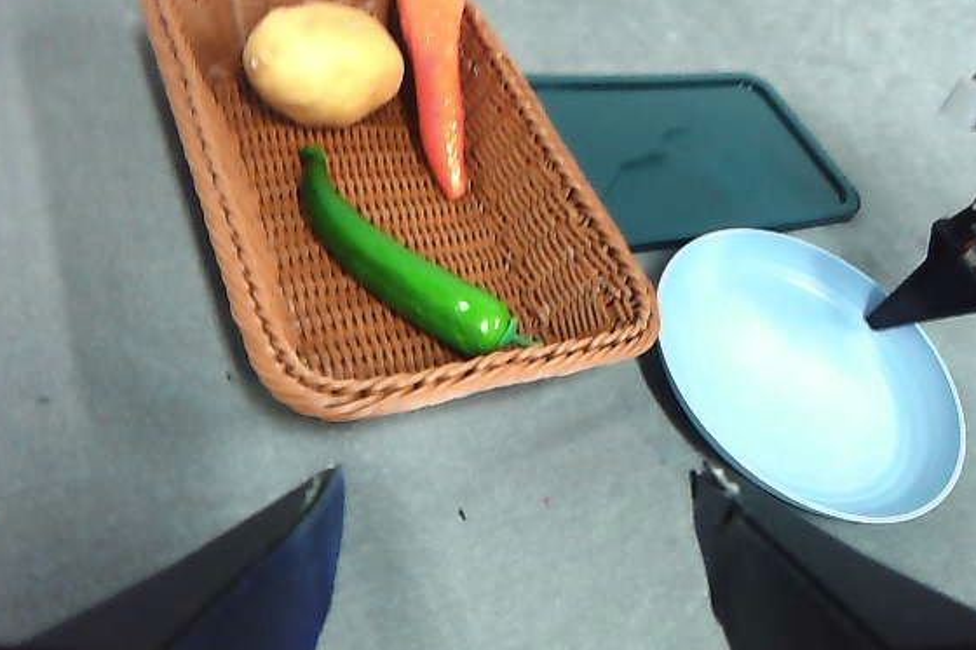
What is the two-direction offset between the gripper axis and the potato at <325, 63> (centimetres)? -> Go 10.1cm left and 5.7cm up.
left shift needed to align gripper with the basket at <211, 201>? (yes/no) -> Yes
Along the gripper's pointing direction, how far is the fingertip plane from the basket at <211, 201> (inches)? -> The basket at <211, 201>: 8.7in.
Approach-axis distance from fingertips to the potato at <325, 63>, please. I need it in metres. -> Roughly 0.315m ahead of the tips.
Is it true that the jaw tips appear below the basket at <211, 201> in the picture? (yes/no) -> Yes.
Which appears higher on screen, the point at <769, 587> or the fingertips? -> In the picture, the fingertips appear higher than the point at <769, 587>.
